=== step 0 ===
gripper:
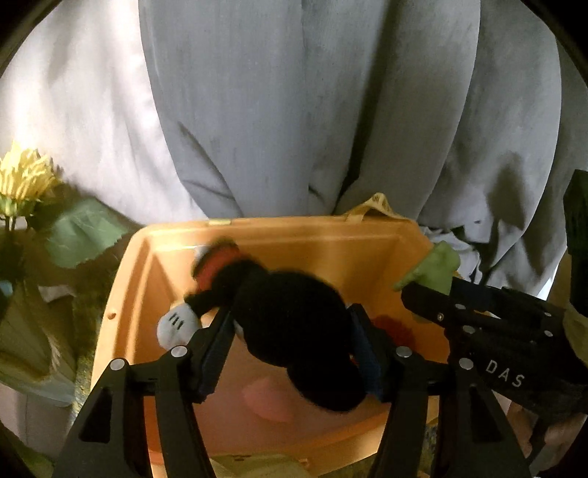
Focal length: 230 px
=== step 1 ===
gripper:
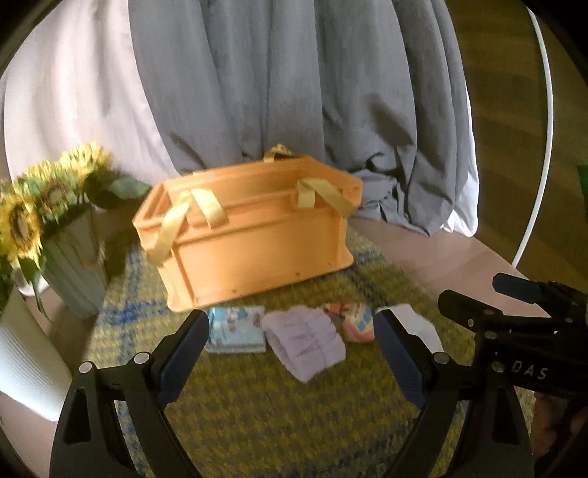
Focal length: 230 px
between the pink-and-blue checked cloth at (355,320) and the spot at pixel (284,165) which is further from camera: Between the spot at pixel (284,165) and the pink-and-blue checked cloth at (355,320), the one that lies farther from the camera is the spot at pixel (284,165).
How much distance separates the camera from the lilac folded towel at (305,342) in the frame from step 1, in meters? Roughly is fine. The lilac folded towel at (305,342) in the frame from step 1 has a depth from the camera of 0.19 meters.
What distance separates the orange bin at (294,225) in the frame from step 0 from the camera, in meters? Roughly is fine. The camera is separated from the orange bin at (294,225) in the frame from step 0 by 0.20 meters.
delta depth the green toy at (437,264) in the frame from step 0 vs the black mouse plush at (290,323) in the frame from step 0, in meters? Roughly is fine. The green toy at (437,264) in the frame from step 0 is farther from the camera than the black mouse plush at (290,323) in the frame from step 0 by 0.04 meters.
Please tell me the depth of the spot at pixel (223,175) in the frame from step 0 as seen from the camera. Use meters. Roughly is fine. The depth at the spot at pixel (223,175) in the frame from step 0 is 0.19 meters.
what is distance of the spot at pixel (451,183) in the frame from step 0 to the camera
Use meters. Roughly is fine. Judging by eye, the spot at pixel (451,183) in the frame from step 0 is 0.26 meters from the camera.
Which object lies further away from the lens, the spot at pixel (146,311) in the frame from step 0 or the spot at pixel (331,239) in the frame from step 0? Ranking the spot at pixel (146,311) in the frame from step 0 and the spot at pixel (331,239) in the frame from step 0 by depth, the farther comes out as the spot at pixel (331,239) in the frame from step 0.
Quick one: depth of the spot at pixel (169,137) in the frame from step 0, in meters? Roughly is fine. The camera sees the spot at pixel (169,137) in the frame from step 0 at a depth of 0.21 meters.
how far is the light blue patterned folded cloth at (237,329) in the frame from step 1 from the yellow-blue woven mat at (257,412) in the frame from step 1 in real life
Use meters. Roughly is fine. The yellow-blue woven mat at (257,412) in the frame from step 1 and the light blue patterned folded cloth at (237,329) in the frame from step 1 are 0.09 meters apart.
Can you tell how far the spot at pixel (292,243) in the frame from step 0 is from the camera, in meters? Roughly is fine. Relative to the camera, the spot at pixel (292,243) in the frame from step 0 sits at a depth of 0.21 meters.
